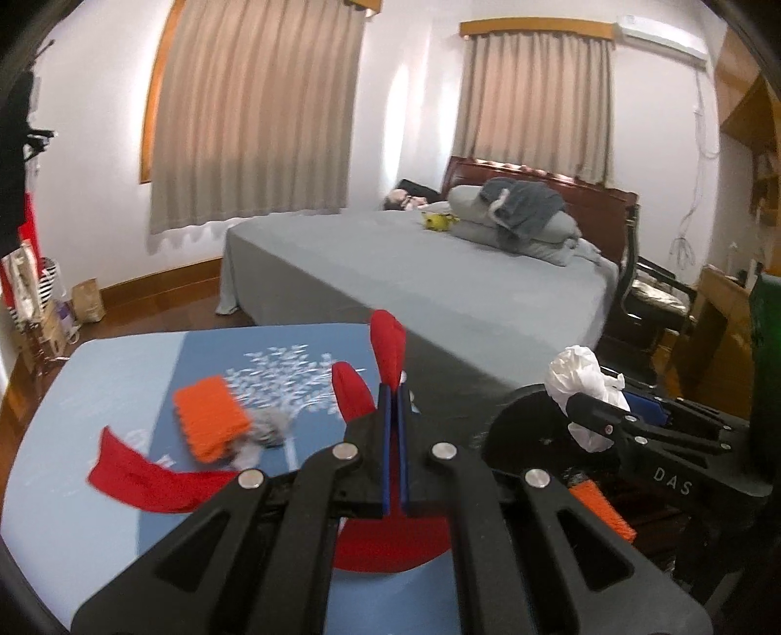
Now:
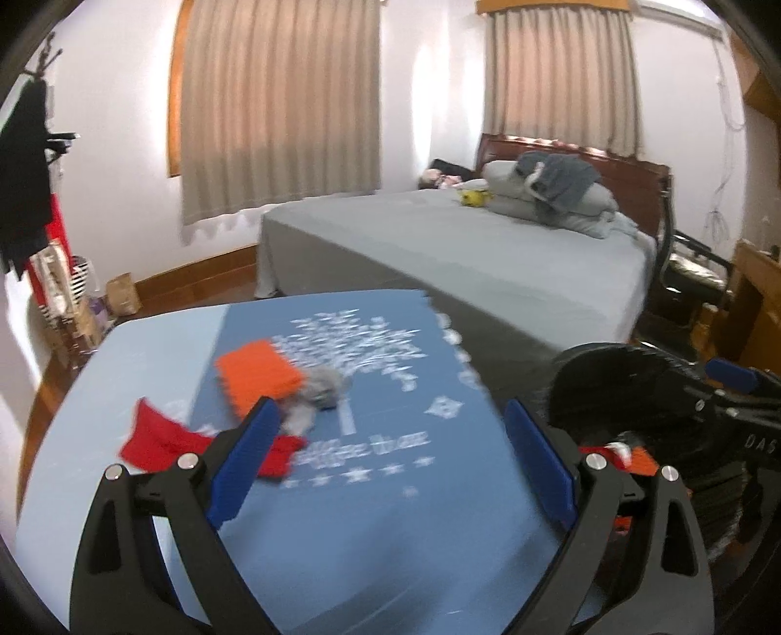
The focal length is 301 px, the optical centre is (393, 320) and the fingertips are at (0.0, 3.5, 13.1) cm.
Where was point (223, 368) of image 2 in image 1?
[179, 403]
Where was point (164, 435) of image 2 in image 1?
[126, 464]
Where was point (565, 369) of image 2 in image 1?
[505, 412]
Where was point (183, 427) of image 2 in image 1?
[143, 457]
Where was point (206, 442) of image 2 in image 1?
[164, 474]
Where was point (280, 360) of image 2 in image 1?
[231, 399]
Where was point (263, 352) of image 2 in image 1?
[216, 390]
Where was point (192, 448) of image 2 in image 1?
[151, 478]
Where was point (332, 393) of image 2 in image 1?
[276, 434]
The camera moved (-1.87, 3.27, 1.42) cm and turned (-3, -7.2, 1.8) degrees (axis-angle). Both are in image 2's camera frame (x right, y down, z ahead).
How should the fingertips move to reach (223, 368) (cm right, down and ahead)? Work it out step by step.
In image 1: (179, 403)
Lens distortion: too large to triangulate
Estimated depth: about 27.0 cm
Right of the camera: about -17.4 cm
Down from the camera: about 4.9 cm
Offset = (right, down, depth) - fingertips = (-17.4, 4.9, 27.0) - (0.0, 3.5, 13.1) = (-17.4, 1.4, 13.9) cm
If I closed now, would that point be between the fingertips? no
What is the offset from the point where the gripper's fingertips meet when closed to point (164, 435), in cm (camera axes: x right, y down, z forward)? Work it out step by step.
In image 1: (126, 464)
Lens distortion: too large to triangulate
Estimated depth: about 20.4 cm
Right of the camera: about -21.4 cm
Down from the camera: about 10.8 cm
Offset = (right, down, depth) - fingertips = (-21.4, 10.8, 20.4) - (0.0, 3.5, 13.1) = (-21.4, 7.3, 7.3) cm
If I closed now, would that point be between the fingertips? no
